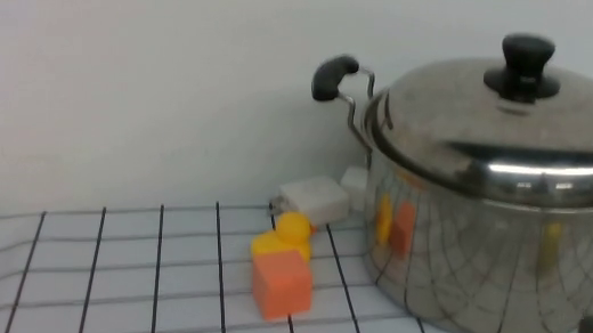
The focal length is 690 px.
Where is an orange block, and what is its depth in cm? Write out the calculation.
Pixel: (282, 274)
Edge pixels: (278, 252), (286, 315)
Apparent size = √((286 − 278)² + (315 − 252)²) = 64 px
Real size ≈ 4.8 cm
Depth = focal length × real size ÷ apparent size = 690 × 4.8 ÷ 64 = 51.8 cm
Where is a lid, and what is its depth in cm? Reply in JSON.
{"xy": [513, 130], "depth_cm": 45.7}
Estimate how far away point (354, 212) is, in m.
0.649
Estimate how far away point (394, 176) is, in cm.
48.5
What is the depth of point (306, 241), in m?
0.565
